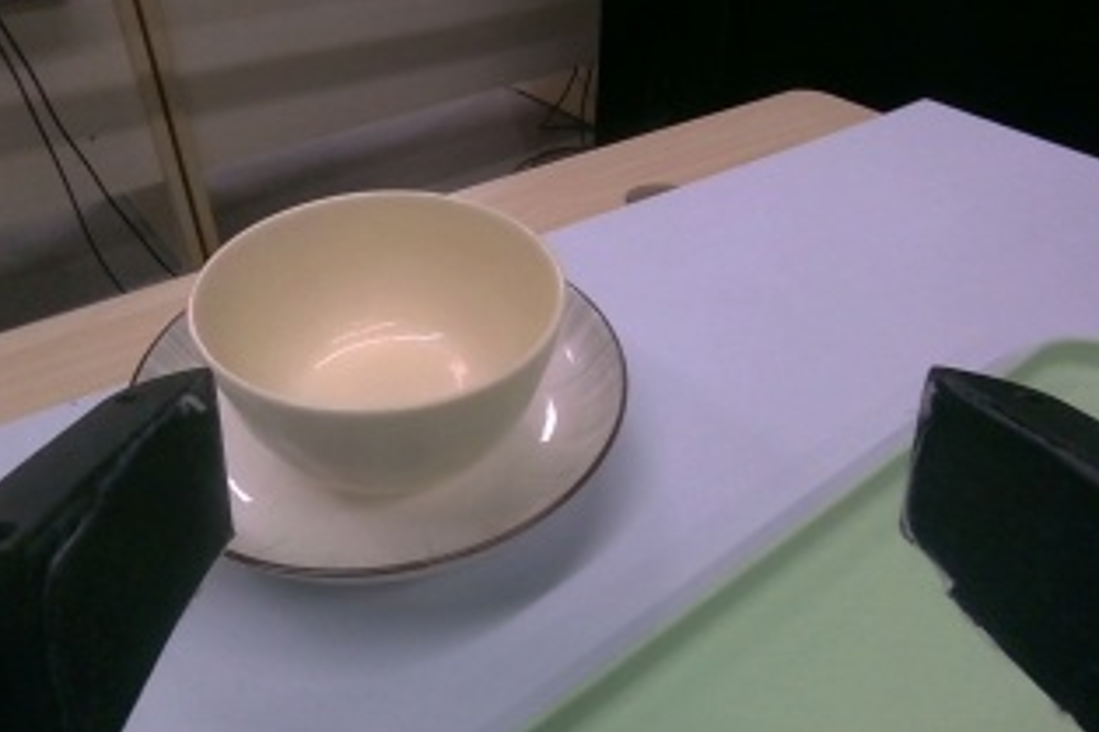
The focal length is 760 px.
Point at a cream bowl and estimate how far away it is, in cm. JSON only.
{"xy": [376, 306], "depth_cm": 30.8}
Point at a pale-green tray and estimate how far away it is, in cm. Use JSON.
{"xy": [824, 670], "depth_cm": 21.8}
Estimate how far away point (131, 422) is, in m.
0.076
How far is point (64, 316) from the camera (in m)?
0.391
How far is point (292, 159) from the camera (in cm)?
188.2
